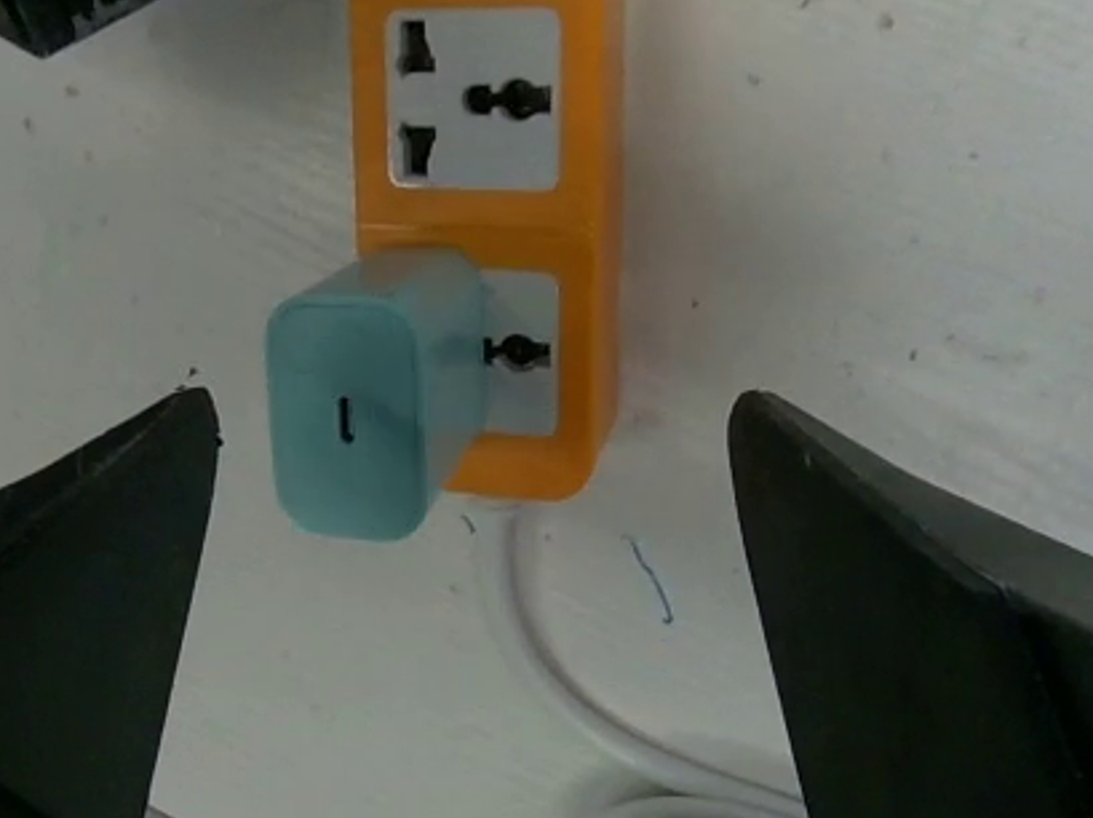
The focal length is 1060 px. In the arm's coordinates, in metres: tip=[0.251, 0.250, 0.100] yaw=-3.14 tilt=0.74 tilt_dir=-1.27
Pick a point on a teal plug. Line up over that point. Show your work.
Teal plug: pixel (372, 354)
Spot straight below the gripper: (550, 335)
Error right in the image ≈ -0.020 m
Error up in the image ≈ 0.005 m
Image right, in the arm's axes = (cos(yaw), sin(yaw)) = (cos(-3.14), sin(-3.14)) = (-1.000, -0.002)
Image up, in the arm's axes = (-sin(yaw), cos(yaw)) = (0.002, -1.000)
Move = error right × image right + error up × image up = -0.020 × (-1.000, -0.002) + 0.005 × (0.002, -1.000) = (0.020, -0.005) m
Target = tip + move = (0.251, 0.250) + (0.020, -0.005) = (0.271, 0.245) m
Length of the move = √(0.020² + (-0.005)²) = 0.021 m
Lined up already (within 0.02 m)? 0.021 ≥ 0.02, so no
